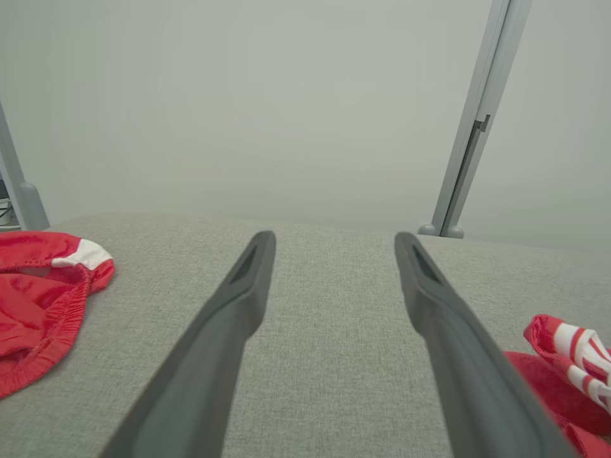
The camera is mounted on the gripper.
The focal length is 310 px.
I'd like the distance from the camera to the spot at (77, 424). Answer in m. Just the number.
0.197
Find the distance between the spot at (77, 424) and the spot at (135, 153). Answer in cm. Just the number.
63.9
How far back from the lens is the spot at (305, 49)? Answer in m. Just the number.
0.572
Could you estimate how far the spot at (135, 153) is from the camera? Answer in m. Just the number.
0.719
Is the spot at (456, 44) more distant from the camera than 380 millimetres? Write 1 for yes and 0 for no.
1
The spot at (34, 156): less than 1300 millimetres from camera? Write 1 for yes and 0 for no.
1
